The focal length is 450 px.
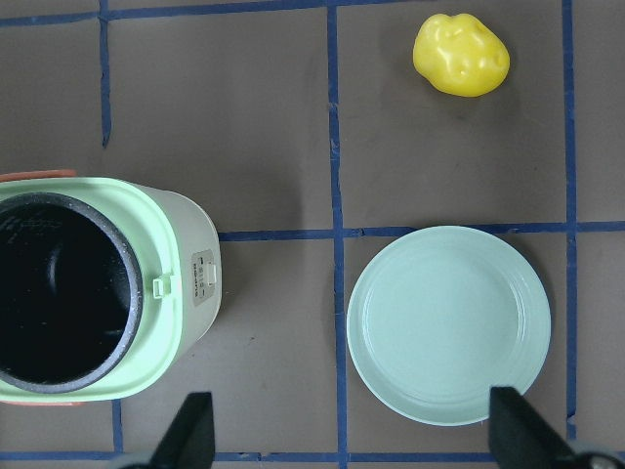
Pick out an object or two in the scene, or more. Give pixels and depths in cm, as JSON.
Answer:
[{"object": "cooker", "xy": [185, 273], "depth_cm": 33.7}]

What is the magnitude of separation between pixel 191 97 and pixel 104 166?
0.398 feet

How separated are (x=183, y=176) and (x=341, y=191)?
170 mm

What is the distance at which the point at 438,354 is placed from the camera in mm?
471

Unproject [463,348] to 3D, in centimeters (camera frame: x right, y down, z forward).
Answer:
(15.1, 12.2, 47.0)

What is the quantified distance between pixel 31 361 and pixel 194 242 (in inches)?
5.95

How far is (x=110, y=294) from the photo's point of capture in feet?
1.443

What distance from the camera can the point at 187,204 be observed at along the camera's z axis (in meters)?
0.415

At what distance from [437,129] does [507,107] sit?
7.5 centimetres

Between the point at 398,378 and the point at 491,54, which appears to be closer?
the point at 491,54

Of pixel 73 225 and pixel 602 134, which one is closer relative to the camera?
pixel 73 225

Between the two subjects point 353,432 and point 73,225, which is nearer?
point 73,225

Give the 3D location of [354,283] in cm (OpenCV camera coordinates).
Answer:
(3.9, 5.6, 48.0)

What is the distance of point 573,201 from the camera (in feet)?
1.524

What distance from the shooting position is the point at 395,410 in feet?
1.521

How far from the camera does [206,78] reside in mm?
480

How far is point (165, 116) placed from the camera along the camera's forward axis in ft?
1.586

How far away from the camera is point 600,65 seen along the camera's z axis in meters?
0.458
